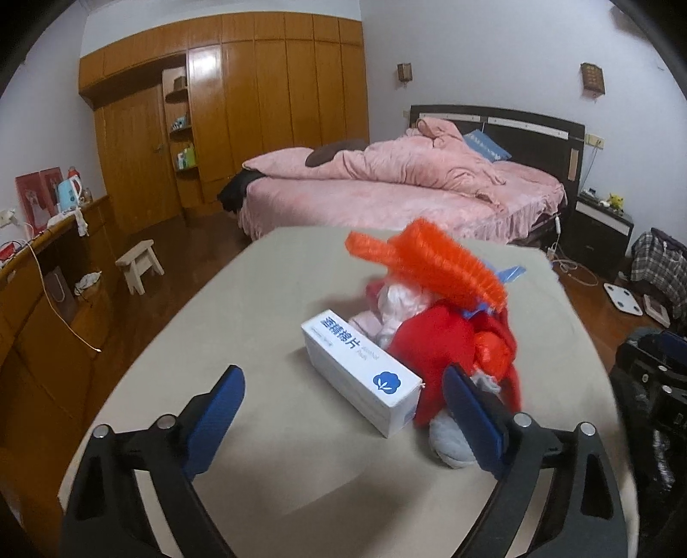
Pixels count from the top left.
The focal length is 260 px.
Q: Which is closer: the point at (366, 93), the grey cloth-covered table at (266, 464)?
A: That would be the grey cloth-covered table at (266, 464).
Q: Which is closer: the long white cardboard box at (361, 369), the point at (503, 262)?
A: That would be the long white cardboard box at (361, 369).
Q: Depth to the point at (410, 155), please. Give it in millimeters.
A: The camera is 997 millimeters from the point at (410, 155).
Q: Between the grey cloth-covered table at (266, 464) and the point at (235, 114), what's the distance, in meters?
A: Around 3.140 meters.
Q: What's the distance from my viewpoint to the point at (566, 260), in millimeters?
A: It's about 1320 millimeters away.
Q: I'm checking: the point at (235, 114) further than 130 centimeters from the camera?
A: yep
